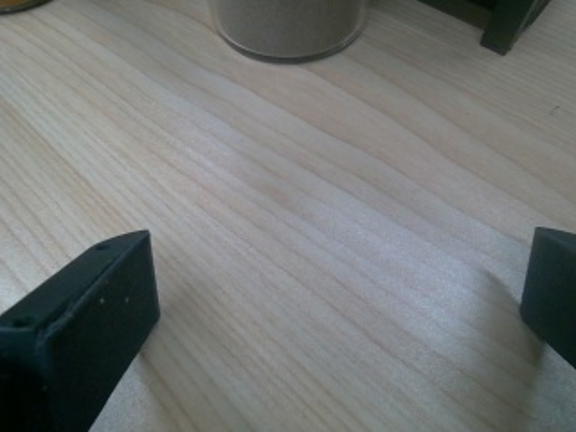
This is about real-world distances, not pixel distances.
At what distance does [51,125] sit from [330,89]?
0.312 feet

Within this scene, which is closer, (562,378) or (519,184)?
(562,378)

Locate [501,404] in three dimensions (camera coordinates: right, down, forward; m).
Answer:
(0.052, 0.046, 0.092)

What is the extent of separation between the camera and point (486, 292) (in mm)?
102

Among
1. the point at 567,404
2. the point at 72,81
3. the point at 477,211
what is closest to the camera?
the point at 567,404

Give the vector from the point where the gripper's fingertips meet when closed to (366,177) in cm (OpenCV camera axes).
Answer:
(1.1, -1.8, 0.7)

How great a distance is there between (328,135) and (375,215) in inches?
1.24

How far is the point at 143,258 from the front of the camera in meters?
0.082

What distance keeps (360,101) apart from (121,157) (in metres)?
0.080

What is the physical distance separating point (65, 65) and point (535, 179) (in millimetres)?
166

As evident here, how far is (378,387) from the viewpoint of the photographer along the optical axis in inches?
3.75

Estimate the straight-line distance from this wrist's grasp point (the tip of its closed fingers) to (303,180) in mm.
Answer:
20

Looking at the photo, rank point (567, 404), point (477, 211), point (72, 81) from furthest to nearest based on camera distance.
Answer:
point (72, 81), point (477, 211), point (567, 404)

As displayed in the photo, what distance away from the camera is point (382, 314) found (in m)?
0.101

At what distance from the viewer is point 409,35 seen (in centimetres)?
14.9

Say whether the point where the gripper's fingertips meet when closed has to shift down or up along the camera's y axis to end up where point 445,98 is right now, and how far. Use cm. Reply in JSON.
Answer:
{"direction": "up", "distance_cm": 4.7}

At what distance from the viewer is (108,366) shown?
7.3 cm

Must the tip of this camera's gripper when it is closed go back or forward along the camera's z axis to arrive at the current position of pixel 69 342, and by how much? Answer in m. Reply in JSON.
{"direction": "back", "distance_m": 0.050}

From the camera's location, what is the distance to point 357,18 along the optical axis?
0.477 ft

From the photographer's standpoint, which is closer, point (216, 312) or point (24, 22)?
point (216, 312)

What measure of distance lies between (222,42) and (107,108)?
0.161ft

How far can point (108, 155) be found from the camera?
125 mm

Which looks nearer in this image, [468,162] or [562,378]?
[562,378]

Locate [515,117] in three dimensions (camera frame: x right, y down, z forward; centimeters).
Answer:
(7.7, -3.3, 12.8)

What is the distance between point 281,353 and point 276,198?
0.143 ft

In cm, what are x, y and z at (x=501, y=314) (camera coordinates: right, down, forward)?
(5.6, 2.6, 10.0)

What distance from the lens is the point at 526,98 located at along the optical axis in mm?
132
